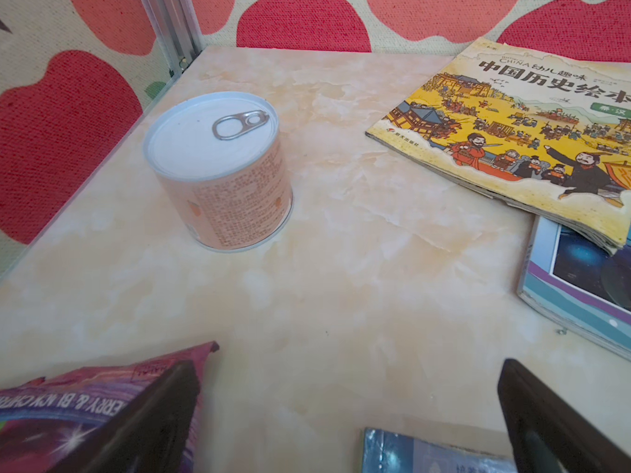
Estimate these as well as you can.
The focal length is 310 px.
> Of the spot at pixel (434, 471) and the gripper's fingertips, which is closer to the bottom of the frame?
the spot at pixel (434, 471)
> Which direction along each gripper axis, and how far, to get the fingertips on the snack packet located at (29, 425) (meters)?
left 0.119 m, then down 0.036 m, then forward 0.005 m
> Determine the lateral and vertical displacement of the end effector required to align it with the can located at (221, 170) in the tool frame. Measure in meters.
left 0.064 m, then up 0.028 m
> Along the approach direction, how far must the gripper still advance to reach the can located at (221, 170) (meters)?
0.084 m
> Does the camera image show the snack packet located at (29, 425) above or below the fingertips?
below
